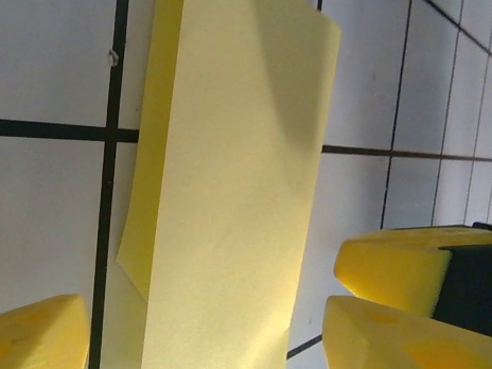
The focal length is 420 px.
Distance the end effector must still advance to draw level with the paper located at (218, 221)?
Something like 4.9 cm.
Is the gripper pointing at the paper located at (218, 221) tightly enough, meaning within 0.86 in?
Yes
